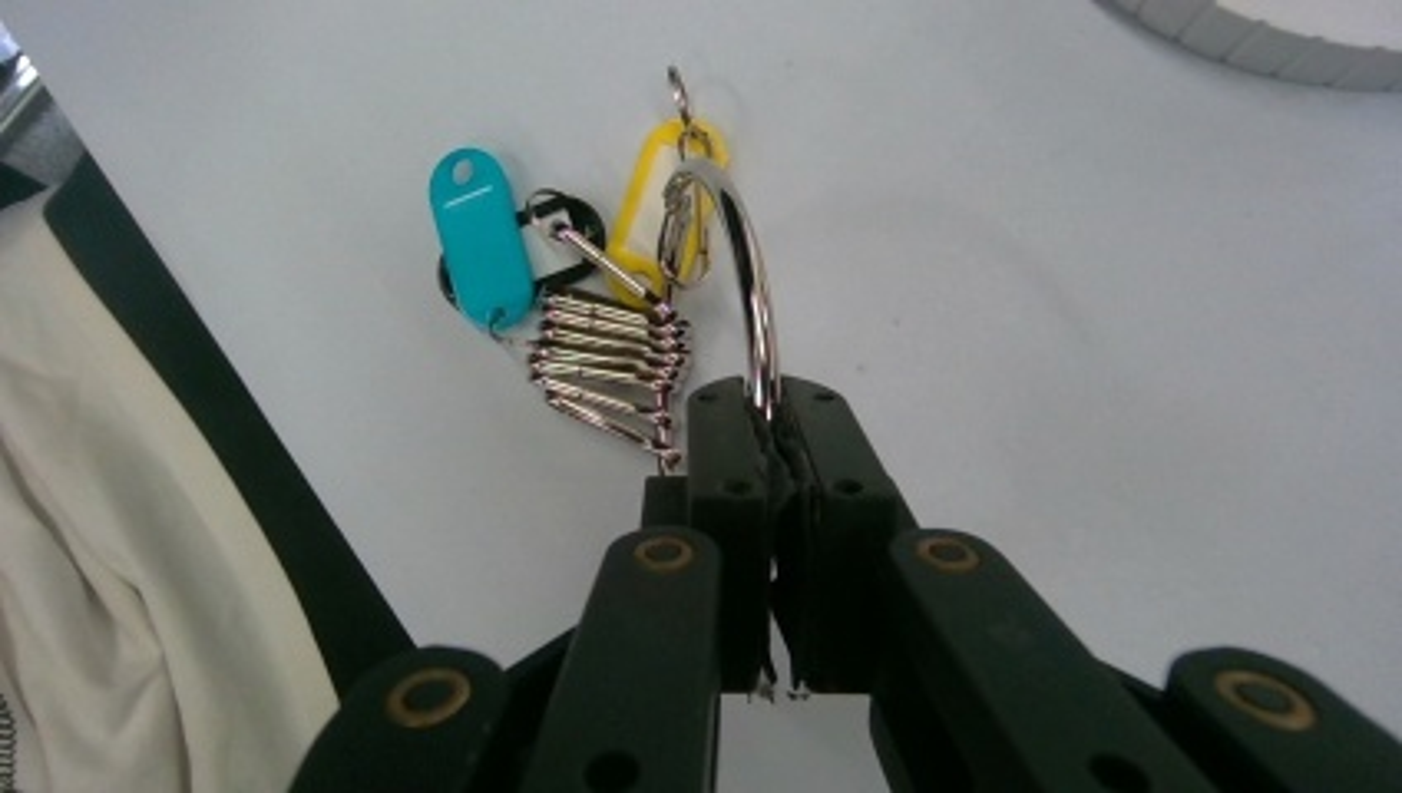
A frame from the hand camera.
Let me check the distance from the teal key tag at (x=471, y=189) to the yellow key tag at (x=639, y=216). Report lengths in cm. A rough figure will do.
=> Close to 5 centimetres.
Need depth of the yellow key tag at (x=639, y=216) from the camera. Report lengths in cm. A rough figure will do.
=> 18 centimetres from the camera.
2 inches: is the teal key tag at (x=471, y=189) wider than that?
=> nope
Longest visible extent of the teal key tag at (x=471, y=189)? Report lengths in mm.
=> It measures roughly 50 millimetres.
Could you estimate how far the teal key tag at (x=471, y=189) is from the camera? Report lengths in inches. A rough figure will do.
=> Roughly 7 inches from the viewpoint.
